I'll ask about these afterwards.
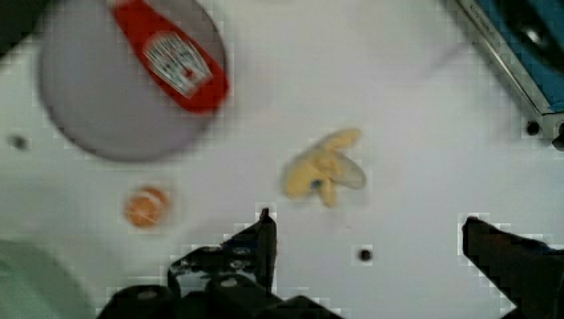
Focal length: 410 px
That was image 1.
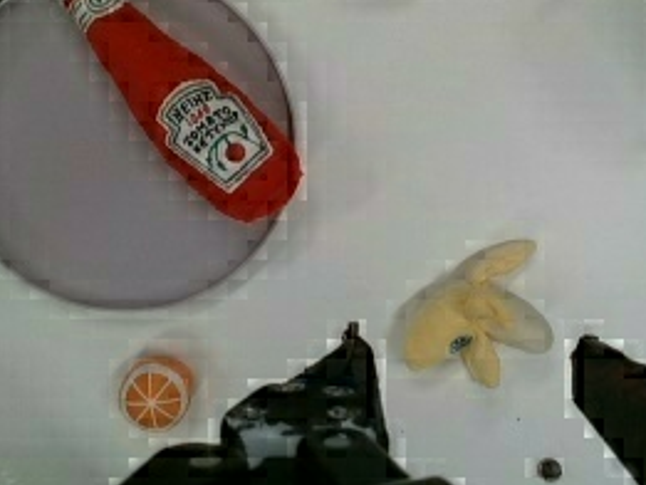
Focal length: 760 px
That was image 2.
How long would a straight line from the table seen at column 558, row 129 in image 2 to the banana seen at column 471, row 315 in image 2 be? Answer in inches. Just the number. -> 6
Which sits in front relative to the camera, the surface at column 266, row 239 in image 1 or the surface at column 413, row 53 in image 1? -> surface at column 266, row 239 in image 1
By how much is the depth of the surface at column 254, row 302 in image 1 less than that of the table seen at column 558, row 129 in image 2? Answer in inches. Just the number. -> 19
